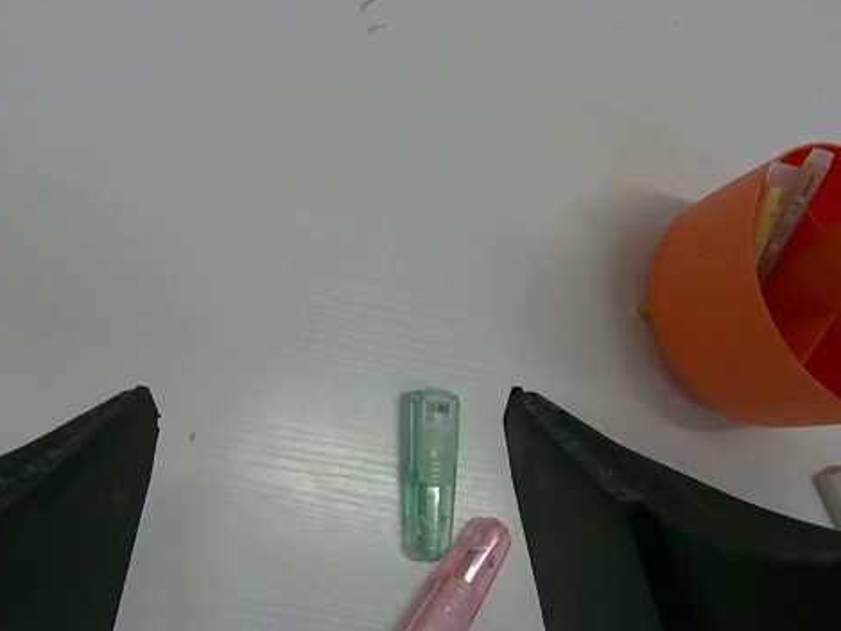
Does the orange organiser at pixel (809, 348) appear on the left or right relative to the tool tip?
right
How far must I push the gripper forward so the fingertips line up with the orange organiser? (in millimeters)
122 mm
